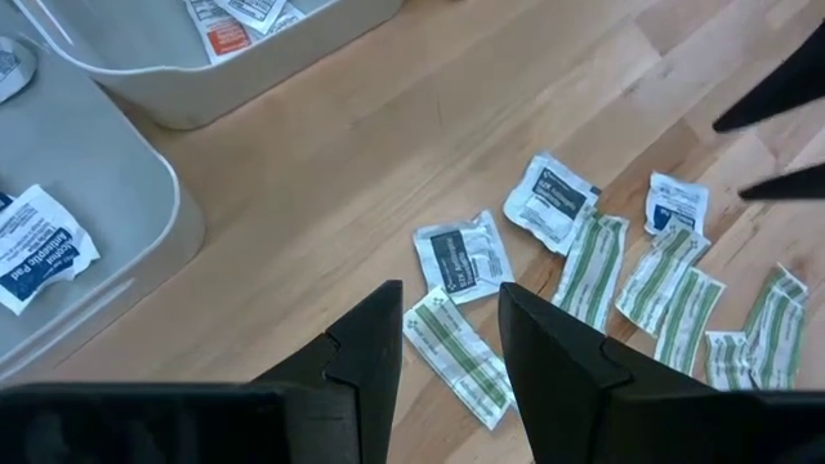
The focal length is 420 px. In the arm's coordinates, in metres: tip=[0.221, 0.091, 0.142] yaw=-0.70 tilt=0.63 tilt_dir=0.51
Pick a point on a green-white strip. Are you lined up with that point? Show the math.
Green-white strip: pixel (700, 290)
Going straight down, the gripper lands at: (372, 324)
Gap right in the picture ≈ 0.234 m
Gap up in the picture ≈ 0.023 m
Picture right, in the arm's axes = (cos(yaw), sin(yaw)) = (cos(-0.70), sin(-0.70)) = (0.765, -0.644)
Picture up, in the arm's axes = (-sin(yaw), cos(yaw)) = (0.644, 0.765)
Move = gap right · picture right + gap up · picture up = 0.234 · (0.765, -0.644) + 0.023 · (0.644, 0.765) = (0.194, -0.133) m
Goal = tip + move = (0.221, 0.091) + (0.194, -0.133) = (0.415, -0.042) m
Distance to move = √(0.194² + (-0.133)²) = 0.235 m
Lined up (within 0.02 m)? 0.235 ≥ 0.02, so no
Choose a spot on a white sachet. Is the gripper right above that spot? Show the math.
White sachet: pixel (459, 246)
Going straight down, the gripper lands at: (372, 324)
Gap right in the picture ≈ 0.051 m
Gap up in the picture ≈ 0.046 m
Picture right, in the arm's axes = (cos(yaw), sin(yaw)) = (cos(-0.70), sin(-0.70)) = (0.765, -0.644)
Picture up, in the arm's axes = (-sin(yaw), cos(yaw)) = (0.644, 0.765)
Move = gap right · picture right + gap up · picture up = 0.051 · (0.765, -0.644) + 0.046 · (0.644, 0.765) = (0.069, 0.002) m
Goal = tip + move = (0.221, 0.091) + (0.069, 0.002) = (0.290, 0.093) m
Distance to move = √(0.069² + 0.002²) = 0.069 m
Lined up (within 0.02 m)? 0.069 ≥ 0.02, so no
